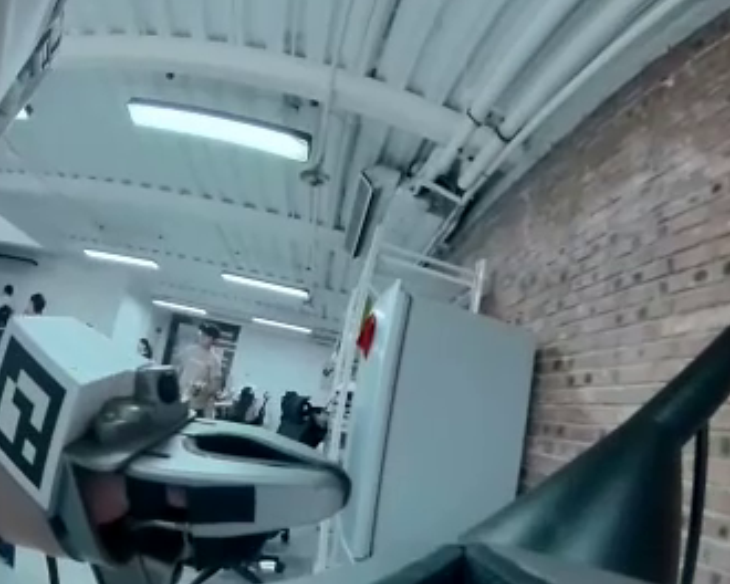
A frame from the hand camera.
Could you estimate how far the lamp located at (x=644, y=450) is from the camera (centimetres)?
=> Looks like 15.0 cm.
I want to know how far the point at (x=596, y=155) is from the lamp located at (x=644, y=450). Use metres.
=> Approximately 1.407 m.
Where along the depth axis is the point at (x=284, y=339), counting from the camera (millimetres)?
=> It's about 4469 mm away.
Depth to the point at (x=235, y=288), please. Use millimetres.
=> Close to 4760 mm.
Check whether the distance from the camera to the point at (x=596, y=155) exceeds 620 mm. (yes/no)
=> yes
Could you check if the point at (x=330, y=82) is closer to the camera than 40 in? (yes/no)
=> no
